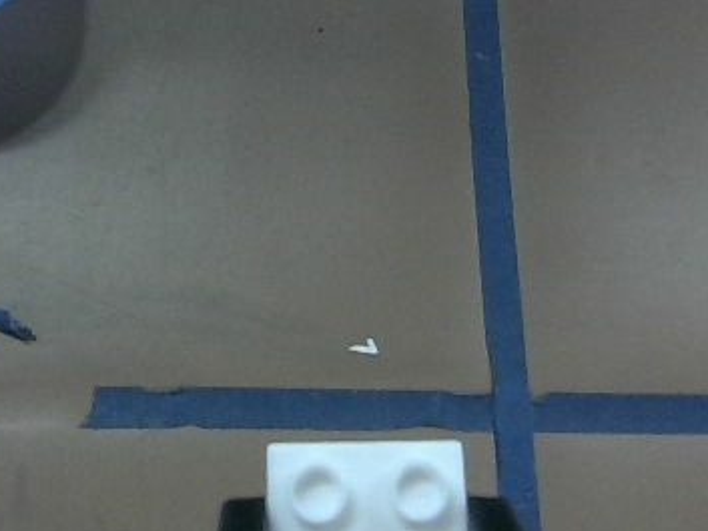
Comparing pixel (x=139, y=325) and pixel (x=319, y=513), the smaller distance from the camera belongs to pixel (x=319, y=513).
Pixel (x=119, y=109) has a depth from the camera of 10 inches.
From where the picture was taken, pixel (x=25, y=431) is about 9 inches away.
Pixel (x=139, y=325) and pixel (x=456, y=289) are 3 inches apart.
